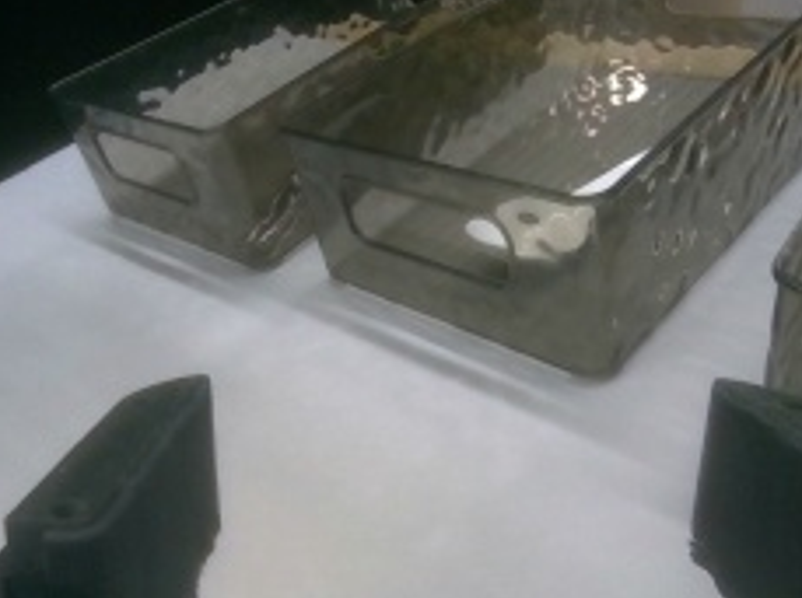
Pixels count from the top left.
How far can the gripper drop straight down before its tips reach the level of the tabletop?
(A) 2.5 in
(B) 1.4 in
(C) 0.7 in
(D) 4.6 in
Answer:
D
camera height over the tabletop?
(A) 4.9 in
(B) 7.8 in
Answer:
B
